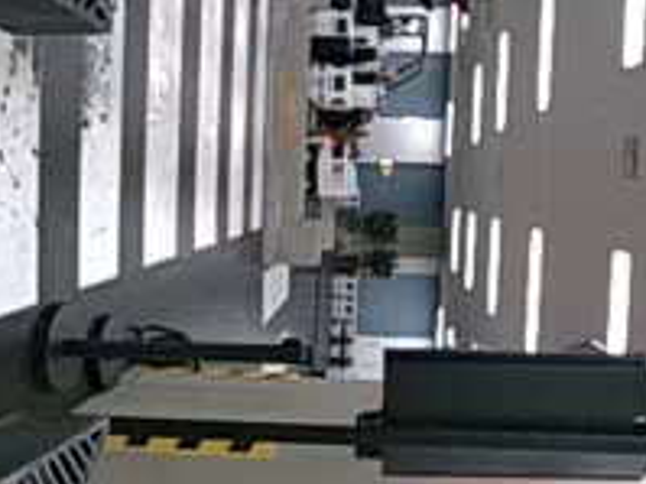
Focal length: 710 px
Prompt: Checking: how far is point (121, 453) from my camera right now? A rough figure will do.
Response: 2.6 m, roughly.

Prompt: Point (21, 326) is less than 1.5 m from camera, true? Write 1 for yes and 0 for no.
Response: 0

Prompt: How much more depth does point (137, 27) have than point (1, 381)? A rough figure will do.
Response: Looks like 1.0 m.

